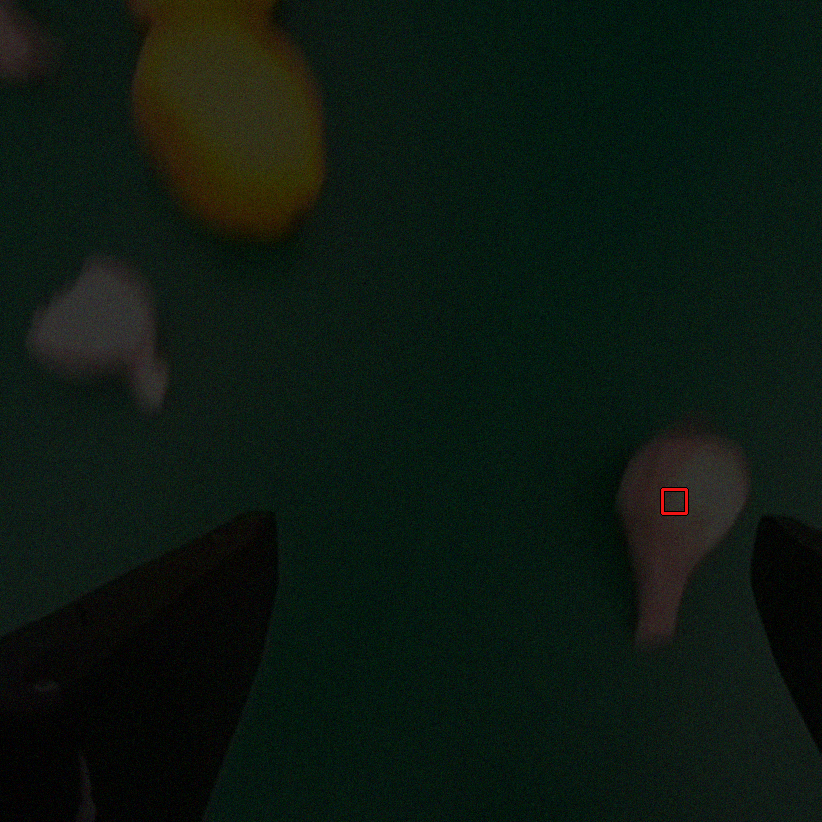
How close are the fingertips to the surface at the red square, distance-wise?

14.4cm

